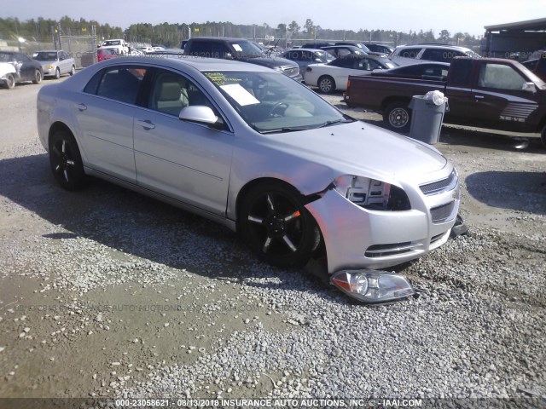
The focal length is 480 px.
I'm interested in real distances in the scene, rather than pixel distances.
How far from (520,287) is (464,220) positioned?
161cm

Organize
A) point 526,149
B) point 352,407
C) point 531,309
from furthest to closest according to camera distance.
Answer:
point 526,149 → point 531,309 → point 352,407

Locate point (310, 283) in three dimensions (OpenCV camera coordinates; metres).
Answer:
(0.31, 0.64, 3.87)

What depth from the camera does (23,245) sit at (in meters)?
4.42

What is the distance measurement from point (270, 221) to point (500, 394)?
6.78 ft

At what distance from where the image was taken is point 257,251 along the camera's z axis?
415 cm

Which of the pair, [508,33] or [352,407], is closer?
[352,407]

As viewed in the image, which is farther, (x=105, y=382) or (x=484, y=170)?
(x=484, y=170)

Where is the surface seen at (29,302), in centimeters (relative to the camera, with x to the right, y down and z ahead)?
(-179, 72, 348)

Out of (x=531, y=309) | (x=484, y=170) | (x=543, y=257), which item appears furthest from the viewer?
(x=484, y=170)

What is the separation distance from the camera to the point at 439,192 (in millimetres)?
3938

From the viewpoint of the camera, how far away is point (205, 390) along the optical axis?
2670 millimetres

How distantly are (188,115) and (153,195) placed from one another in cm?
112

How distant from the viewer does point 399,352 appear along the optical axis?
3.04 metres

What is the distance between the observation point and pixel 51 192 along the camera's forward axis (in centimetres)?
587

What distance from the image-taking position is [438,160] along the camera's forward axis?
14.3ft

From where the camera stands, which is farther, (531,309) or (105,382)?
(531,309)

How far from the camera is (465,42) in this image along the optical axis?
2019 inches

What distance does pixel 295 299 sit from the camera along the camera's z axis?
3.62 meters

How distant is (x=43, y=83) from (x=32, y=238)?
65.2ft

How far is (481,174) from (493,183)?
1.70 feet

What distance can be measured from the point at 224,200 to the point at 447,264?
208cm

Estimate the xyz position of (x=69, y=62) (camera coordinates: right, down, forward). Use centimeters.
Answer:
(-1093, -763, 2553)
